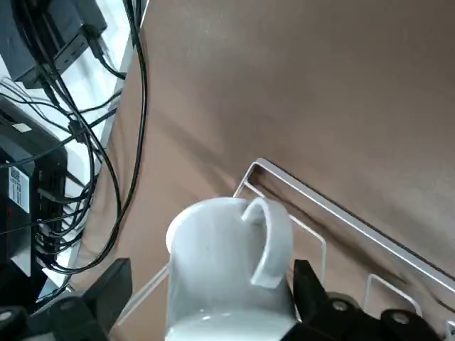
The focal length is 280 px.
**Question:** Looking at the image, how far left or right of the fingertips is the cup rack at 382,241?
A: right 5.7 in B: left 5.7 in
**Answer:** A

**Question:** From the tips of the fingers, how far forward along the approach axis is the cup rack at 382,241?
A: 3.5 in B: 1.7 in
**Answer:** A

**Question:** Horizontal and vertical move so the jaws point at the white cup at 229,244?
**Answer:** right 0.4 in and up 0.6 in

**Question:** What's the depth to the white cup at 229,244?
A: 8.2 in B: 4.0 in C: 5.7 in D: 2.8 in
**Answer:** C

